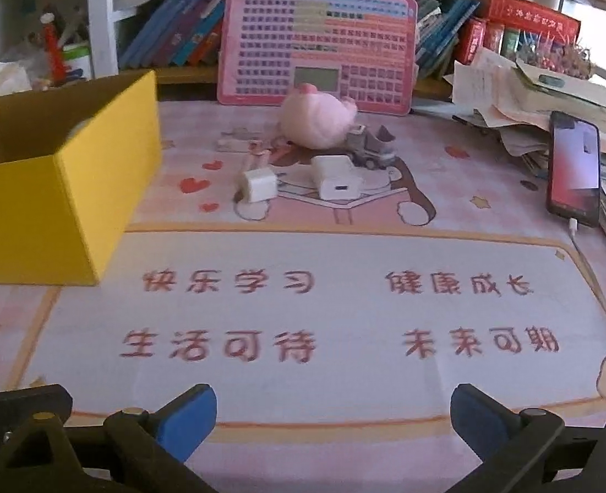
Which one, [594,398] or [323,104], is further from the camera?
[323,104]

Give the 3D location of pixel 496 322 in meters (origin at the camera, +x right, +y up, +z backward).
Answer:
(0.152, -0.058, -0.295)

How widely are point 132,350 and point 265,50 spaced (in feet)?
1.729

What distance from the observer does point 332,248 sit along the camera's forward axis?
1.171 ft

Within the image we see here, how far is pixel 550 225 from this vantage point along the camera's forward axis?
418 millimetres

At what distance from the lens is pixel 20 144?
1.412ft

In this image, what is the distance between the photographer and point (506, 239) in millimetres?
387

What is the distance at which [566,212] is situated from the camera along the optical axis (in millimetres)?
412

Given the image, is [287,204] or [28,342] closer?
[28,342]

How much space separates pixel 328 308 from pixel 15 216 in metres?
0.252

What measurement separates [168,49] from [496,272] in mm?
671

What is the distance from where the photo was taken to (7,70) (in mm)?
501

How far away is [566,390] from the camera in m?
0.243

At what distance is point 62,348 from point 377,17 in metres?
0.637

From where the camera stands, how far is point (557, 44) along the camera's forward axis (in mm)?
638

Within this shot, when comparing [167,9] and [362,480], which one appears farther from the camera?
[167,9]

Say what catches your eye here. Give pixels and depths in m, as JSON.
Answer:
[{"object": "larger white rectangular power adapter", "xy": [337, 177], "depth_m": 0.409}, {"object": "open yellow cardboard box", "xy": [31, 200], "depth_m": 0.251}, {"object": "small grey toy vehicle", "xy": [372, 145], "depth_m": 0.468}, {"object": "small white cube charger", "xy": [260, 184], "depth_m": 0.396}, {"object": "round pink plush toy", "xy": [317, 118], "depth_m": 0.456}, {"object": "counter", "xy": [345, 310], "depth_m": 0.299}]

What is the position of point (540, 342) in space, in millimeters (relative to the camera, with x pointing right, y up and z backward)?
(188, -72, -281)
